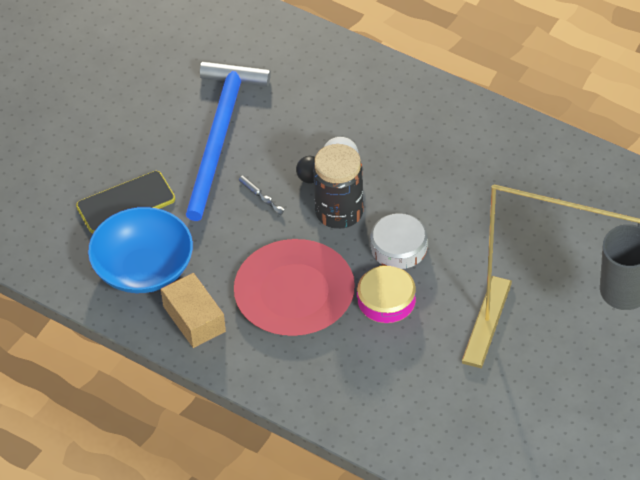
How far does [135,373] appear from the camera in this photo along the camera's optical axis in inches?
163.56

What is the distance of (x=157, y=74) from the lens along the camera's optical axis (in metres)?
3.548

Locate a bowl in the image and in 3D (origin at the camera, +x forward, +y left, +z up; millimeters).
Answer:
(140, 249), at (3322, 271, -14)

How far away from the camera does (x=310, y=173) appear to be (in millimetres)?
3366

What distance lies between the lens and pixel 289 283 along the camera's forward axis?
3.274m

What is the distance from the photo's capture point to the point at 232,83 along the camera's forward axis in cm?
349.7

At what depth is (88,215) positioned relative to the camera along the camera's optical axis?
3.361 meters

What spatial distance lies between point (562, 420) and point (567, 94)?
1554mm

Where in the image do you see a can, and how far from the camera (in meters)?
[386,294], 3.217 meters

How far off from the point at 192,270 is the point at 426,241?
0.353 m

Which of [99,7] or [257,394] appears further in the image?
[99,7]

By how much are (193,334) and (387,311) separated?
28.3 centimetres

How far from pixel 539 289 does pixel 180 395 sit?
106.5cm

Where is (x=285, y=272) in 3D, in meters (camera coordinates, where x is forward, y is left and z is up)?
(3.287, 0.051, -0.048)

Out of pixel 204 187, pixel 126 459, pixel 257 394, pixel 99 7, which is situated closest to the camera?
pixel 257 394

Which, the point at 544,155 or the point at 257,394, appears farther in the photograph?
the point at 544,155

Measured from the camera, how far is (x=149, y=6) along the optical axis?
364.3 centimetres

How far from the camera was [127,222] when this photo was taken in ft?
10.910

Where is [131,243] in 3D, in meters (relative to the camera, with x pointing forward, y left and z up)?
(3.328, 0.285, -0.005)
